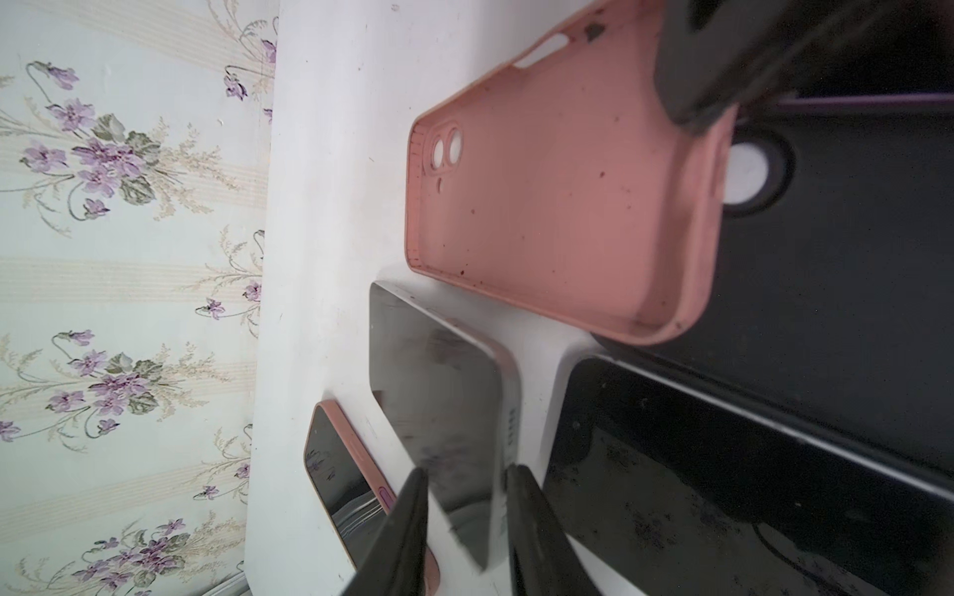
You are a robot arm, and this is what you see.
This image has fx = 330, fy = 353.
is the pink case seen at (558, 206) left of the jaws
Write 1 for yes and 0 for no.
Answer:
0
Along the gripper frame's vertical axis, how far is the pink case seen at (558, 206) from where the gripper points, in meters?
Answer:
up: 0.064
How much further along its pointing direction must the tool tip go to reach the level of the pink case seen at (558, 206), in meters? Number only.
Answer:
0.043
